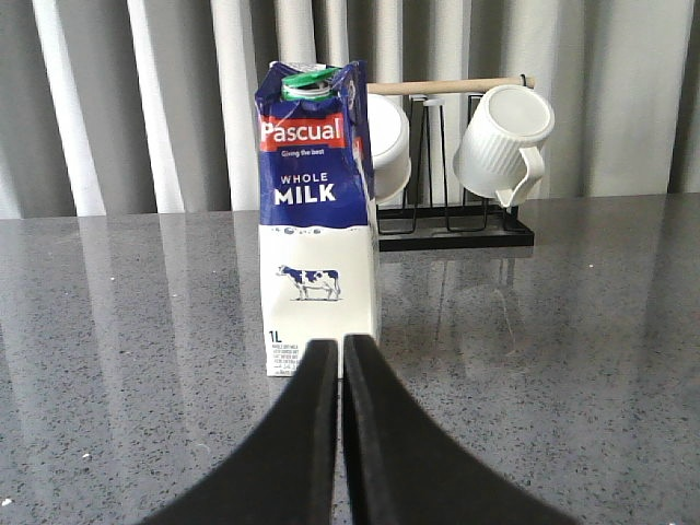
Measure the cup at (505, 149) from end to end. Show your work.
Physical span: about 11.7 cm
Endpoints: (483, 196), (533, 91)
Span in pixels = sqrt((533 - 483)^2 + (196 - 91)^2) = 116 px
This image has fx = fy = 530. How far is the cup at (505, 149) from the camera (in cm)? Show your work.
Depth = focal length * physical span / span in pixels = 530 * 11.7 / 116 = 53.5 cm
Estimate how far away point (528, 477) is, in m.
0.271
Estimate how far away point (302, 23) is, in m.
0.678
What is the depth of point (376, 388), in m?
0.089
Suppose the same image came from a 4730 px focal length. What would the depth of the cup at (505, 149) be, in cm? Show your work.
Depth = focal length * physical span / span in pixels = 4730 * 11.7 / 116 = 477.1 cm
